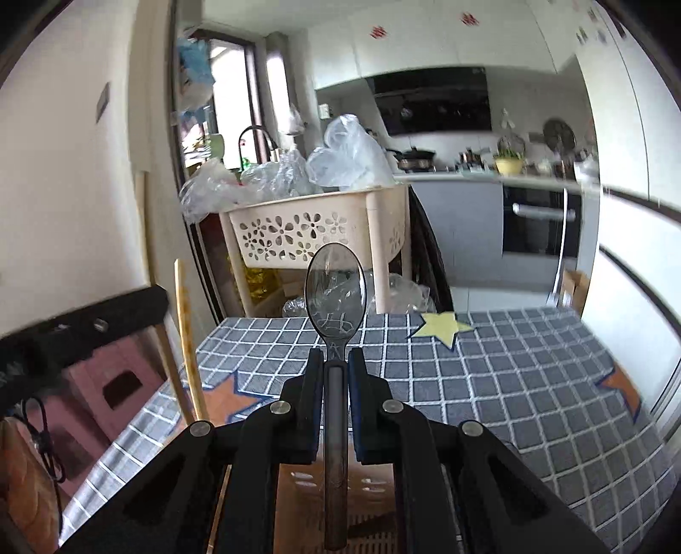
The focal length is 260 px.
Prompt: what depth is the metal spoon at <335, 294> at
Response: 13.3 cm

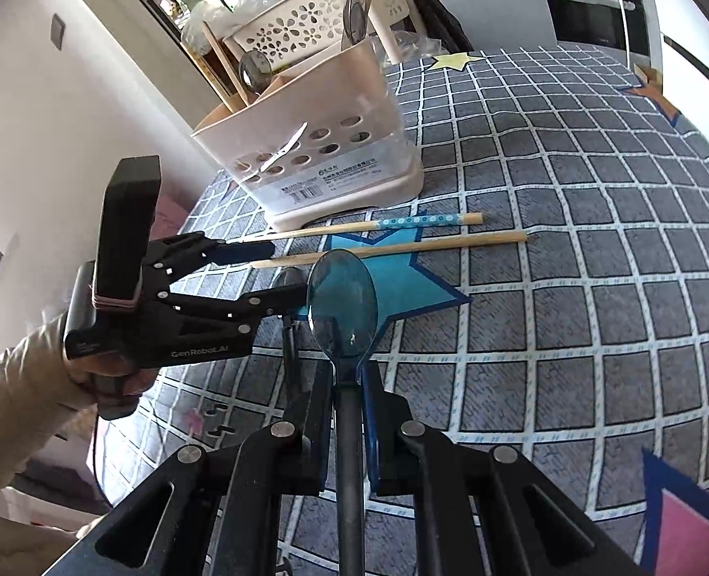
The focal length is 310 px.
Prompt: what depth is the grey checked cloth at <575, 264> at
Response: 14.7 cm

